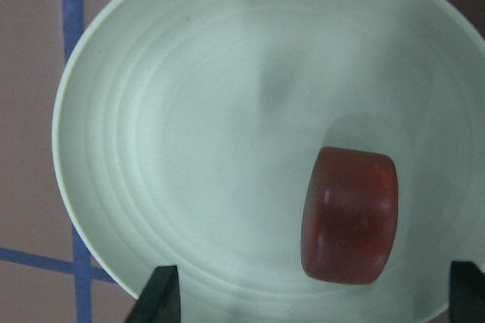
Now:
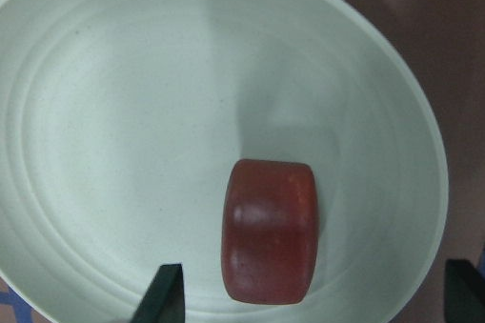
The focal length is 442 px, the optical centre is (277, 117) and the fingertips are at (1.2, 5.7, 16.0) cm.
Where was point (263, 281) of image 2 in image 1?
[345, 261]
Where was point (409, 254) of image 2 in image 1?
[473, 246]
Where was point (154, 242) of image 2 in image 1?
[227, 221]
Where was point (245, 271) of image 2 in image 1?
[329, 251]
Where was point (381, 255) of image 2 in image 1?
[443, 246]
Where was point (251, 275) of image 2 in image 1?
[334, 255]
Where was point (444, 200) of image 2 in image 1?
out of view
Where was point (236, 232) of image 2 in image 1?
[325, 214]
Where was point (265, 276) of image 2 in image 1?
[347, 257]
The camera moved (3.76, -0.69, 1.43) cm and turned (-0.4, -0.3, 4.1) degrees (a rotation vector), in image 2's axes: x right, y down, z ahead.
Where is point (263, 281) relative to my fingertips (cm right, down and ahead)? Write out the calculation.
Same point in image 1: (345, 261)
Lens distortion: small
With the camera's turn undone = (345, 261) rotated by (0.4, 0.3, -4.1) degrees = (357, 252)
Disparity in x = 357 − 263 = 94 px
Pixels from centre = 357 − 277 = 80 px
Depth = (focal length × move right − pixels from centre × move ahead) ÷ disparity = (442 × 3.76 − 80 × 1.43) ÷ 94 = (1661.92 − 114.4) ÷ 94 = 1547.52 ÷ 94 = 16.5 cm
Right of the camera = (x − centre x) × depth ÷ focal length = (263 − 277) × 16.5 ÷ 442 = -0.5 cm
Down from the camera = (y − centre y) × depth ÷ focal length = (281 − 117) × 16.5 ÷ 442 = 6.1 cm
Offset = (right, down, depth) − fingertips = (-0.5, 6.1, 16.5) − (1.2, 5.7, 16.0) = (-1.7, 0.4, 0.5) cm
Between the fingers? yes
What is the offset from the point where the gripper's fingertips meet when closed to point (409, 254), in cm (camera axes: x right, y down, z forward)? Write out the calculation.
Same point in image 1: (473, 246)
Lens distortion: small
With the camera's turn undone = (473, 246) rotated by (0.4, 0.3, -4.1) degrees = (484, 229)
Disparity in x = 484 − 409 = 75 px
Pixels from centre = 484 − 277 = 207 px
Depth = (focal length × move right − pixels from centre × move ahead) ÷ disparity = (442 × 3.76 − 207 × 1.43) ÷ 75 = (1661.92 − 296.01) ÷ 75 = 1365.91 ÷ 75 = 18.2 cm
Right of the camera = (x − centre x) × depth ÷ focal length = (409 − 277) × 18.2 ÷ 442 = 5.4 cm
Down from the camera = (y − centre y) × depth ÷ focal length = (254 − 117) × 18.2 ÷ 442 = 5.6 cm
Offset = (right, down, depth) − fingertips = (5.4, 5.6, 18.2) − (1.2, 5.7, 16.0) = (4.2, -0.1, 2.2) cm
Between the fingers? no
